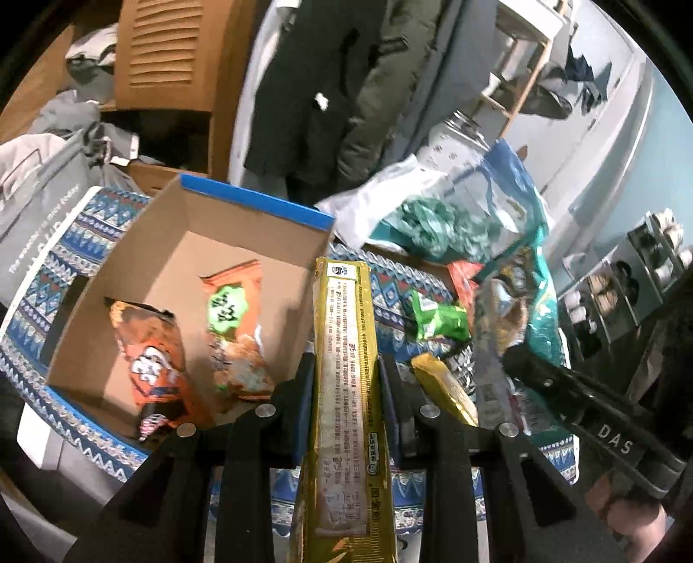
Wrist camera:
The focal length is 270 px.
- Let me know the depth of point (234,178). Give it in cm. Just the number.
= 61.6
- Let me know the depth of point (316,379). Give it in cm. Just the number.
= 10.8
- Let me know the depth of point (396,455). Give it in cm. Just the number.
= 7.0
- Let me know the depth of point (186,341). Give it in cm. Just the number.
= 27.8
